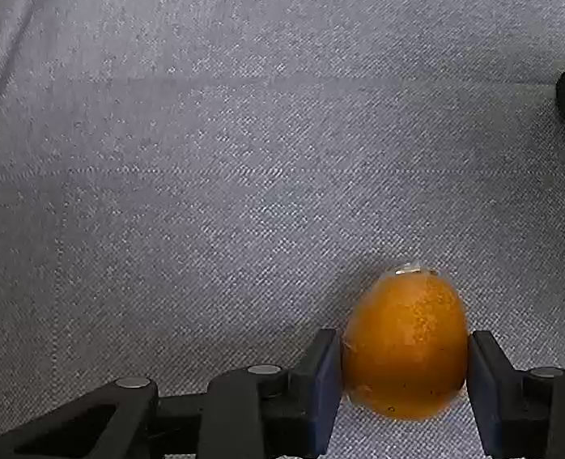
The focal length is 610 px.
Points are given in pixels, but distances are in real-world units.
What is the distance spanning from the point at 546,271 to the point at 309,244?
78 millimetres

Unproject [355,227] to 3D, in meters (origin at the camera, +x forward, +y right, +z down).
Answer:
(0.189, 0.023, -0.001)

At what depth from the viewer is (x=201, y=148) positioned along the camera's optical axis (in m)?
0.198

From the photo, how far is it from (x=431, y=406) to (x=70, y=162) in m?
0.140

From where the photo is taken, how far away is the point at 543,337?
0.578ft

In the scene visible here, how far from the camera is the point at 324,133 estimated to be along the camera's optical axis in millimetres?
199

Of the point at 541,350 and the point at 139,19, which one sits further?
the point at 139,19

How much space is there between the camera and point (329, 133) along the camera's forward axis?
19.9 centimetres

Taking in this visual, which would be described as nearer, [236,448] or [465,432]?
[236,448]

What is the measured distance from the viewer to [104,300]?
0.184 meters

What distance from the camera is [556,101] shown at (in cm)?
18.6

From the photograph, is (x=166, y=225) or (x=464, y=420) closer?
(x=464, y=420)

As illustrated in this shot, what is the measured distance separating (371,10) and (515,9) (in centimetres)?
5.9

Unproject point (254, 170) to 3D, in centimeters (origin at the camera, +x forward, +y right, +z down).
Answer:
(19.6, -0.9, -1.9)

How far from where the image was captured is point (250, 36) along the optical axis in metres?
0.211

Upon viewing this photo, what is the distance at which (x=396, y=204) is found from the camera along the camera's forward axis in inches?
7.51

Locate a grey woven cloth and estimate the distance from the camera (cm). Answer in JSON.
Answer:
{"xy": [344, 21], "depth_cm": 21.2}
